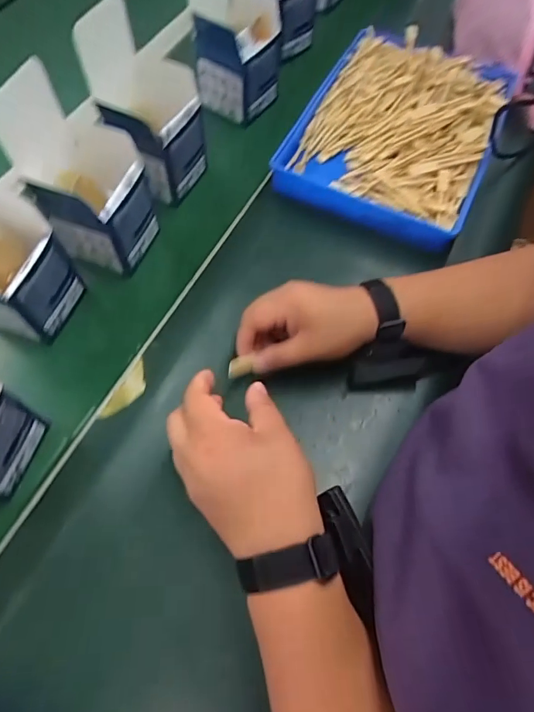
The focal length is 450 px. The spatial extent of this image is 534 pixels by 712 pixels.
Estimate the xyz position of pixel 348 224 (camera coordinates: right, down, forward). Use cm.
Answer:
(9.6, -15.5, 53.1)

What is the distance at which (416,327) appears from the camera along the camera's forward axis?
1.389 feet

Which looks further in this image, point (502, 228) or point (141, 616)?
point (502, 228)

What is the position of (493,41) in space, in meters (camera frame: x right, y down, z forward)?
(0.325, -0.453, 0.648)

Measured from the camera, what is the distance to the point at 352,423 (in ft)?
1.456

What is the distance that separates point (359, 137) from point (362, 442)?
398mm

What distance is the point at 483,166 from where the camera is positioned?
552 mm

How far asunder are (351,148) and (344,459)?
1.312ft

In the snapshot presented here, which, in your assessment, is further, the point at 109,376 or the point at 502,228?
the point at 502,228

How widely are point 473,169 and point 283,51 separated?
1.164 ft

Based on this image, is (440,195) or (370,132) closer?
(440,195)

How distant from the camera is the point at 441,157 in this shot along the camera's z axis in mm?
555

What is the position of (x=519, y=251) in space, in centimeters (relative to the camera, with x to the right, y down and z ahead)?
(23.6, -9.8, 42.1)

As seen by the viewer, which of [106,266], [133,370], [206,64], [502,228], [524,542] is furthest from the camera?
[502,228]

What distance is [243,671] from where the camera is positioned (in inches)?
15.79

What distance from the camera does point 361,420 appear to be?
444 mm

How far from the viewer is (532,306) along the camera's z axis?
40.3cm

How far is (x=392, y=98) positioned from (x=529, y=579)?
1.947 ft

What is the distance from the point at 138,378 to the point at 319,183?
1.014 feet

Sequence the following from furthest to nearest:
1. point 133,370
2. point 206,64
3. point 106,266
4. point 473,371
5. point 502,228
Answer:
point 502,228 → point 206,64 → point 106,266 → point 133,370 → point 473,371

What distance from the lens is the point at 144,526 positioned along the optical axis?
444 millimetres

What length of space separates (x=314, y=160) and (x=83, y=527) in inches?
19.66

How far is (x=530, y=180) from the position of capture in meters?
0.631
